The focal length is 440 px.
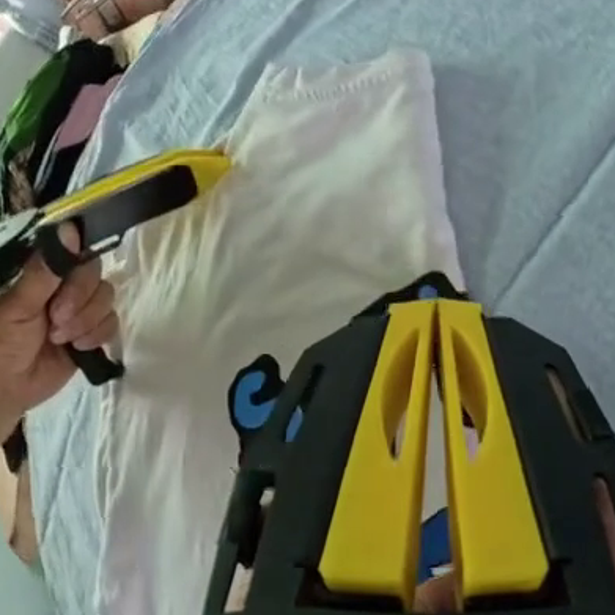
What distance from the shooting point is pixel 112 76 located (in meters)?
1.374

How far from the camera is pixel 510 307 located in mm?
165

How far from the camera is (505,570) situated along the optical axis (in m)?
0.053

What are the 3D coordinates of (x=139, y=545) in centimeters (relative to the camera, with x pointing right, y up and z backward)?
(-13.3, -16.7, -29.1)

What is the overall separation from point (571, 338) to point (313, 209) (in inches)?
6.00

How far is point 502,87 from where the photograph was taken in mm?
193

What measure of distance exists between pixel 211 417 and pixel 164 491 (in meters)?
0.074

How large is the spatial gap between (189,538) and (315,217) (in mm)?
209

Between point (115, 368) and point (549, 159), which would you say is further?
point (115, 368)

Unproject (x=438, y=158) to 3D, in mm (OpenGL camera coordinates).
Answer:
(60, 73, -199)

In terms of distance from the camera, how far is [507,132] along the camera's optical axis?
0.185 m

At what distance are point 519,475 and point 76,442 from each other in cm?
48.7

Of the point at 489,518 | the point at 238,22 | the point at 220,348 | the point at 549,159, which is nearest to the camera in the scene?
the point at 489,518

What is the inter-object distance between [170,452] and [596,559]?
275 millimetres

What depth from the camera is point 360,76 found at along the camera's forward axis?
9.94 inches

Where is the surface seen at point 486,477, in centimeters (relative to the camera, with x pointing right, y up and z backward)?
(2.9, -2.9, -6.6)

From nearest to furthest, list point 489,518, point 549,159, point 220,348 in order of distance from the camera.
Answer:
point 489,518 → point 549,159 → point 220,348

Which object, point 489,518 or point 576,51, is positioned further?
point 576,51

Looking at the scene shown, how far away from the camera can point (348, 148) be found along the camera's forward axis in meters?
0.239

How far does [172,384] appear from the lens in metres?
0.295

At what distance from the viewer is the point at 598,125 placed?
0.154 meters

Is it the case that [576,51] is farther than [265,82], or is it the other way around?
[265,82]

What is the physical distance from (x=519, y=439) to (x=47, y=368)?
0.301m
